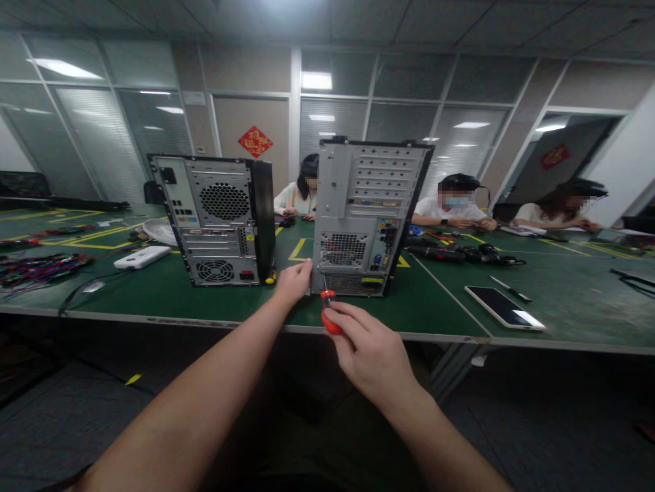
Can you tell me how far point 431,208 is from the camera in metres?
1.51

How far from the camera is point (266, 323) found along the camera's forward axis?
33.4cm

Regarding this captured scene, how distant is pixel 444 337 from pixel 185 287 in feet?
1.91

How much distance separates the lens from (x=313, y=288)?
0.49 meters

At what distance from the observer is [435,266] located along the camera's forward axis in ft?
2.31

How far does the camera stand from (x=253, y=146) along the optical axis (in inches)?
119.61

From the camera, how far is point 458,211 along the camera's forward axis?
1.50 metres

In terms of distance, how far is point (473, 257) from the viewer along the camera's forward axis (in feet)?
2.48

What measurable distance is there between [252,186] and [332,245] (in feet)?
0.69

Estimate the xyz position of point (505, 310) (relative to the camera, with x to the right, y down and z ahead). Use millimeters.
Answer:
(399, 196, 488)

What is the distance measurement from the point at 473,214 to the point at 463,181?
0.32 meters

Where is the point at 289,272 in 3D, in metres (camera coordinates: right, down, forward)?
(-0.081, 0.076, 0.447)

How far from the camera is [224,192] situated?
0.41m

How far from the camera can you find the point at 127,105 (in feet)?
9.37

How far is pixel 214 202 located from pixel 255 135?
10.441ft

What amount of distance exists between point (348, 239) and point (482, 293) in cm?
41.7

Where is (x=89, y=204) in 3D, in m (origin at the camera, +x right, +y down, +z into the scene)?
(-1.350, -0.313, 1.199)
